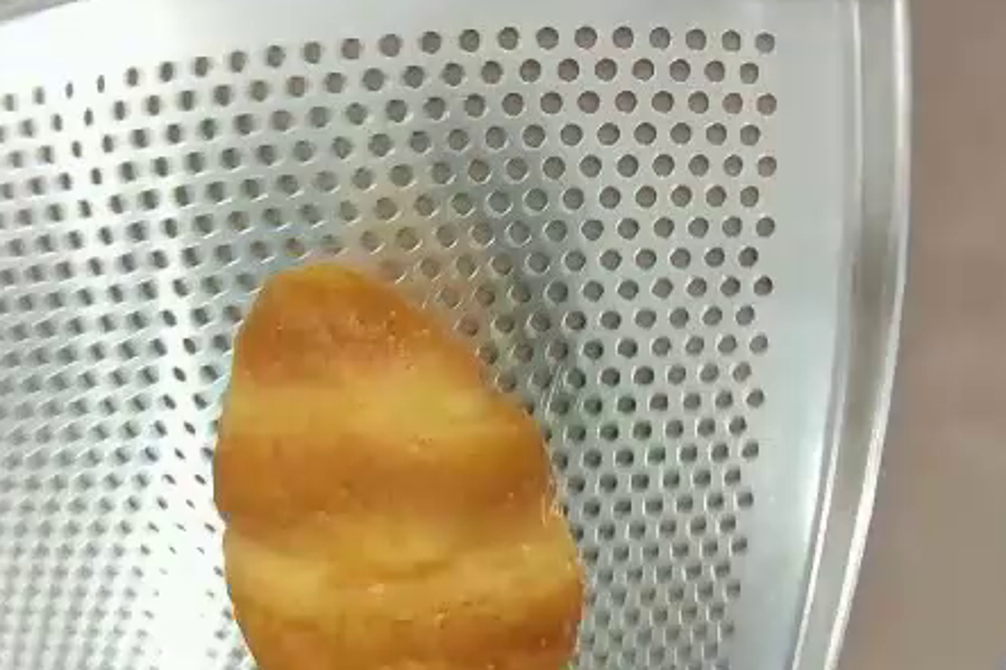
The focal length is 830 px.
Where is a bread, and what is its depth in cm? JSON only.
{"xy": [396, 516], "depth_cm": 9.9}
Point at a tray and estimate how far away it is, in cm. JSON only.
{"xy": [709, 198], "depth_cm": 17.3}
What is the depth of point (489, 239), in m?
0.179
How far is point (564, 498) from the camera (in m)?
0.202
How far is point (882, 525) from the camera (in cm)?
20.3
